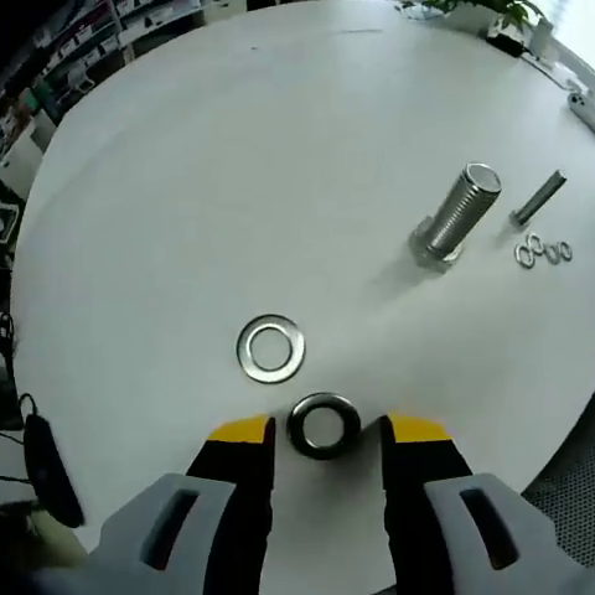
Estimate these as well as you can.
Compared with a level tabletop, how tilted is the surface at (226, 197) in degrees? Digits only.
0
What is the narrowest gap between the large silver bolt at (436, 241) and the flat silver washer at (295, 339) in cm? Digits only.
8
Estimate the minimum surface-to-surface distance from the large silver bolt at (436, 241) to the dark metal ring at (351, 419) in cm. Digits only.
9
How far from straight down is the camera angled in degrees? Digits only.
18
